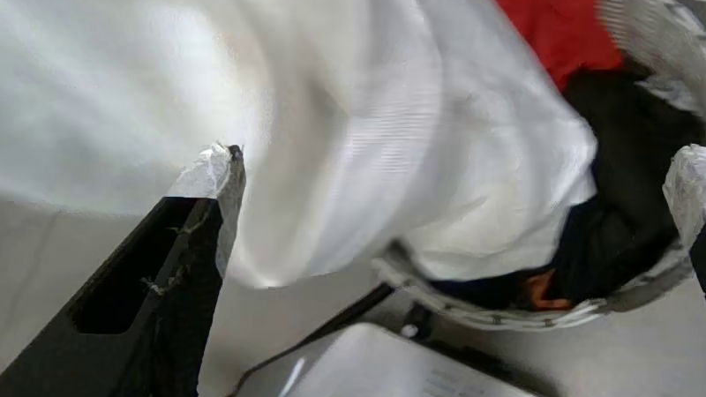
Q: Depth reading at point (651,51)?
A: 99.0 cm
B: 55.5 cm
A: B
Q: Next: point (618,186) or point (628,331), which is closer to the camera?
A: point (628,331)
B: point (618,186)
A: B
Q: Work out how much farther point (677,306) lies from the camera than point (670,8) does.
A: 24.2 cm
B: 14.0 cm
A: A
Q: How far is point (532,308) from me, looking through this camera?
A: 180.3 cm
B: 53.0 cm
C: 97.8 cm
A: B
Q: Depth of point (586,251) from the viewer?
A: 82.1 cm
B: 47.4 cm
A: B
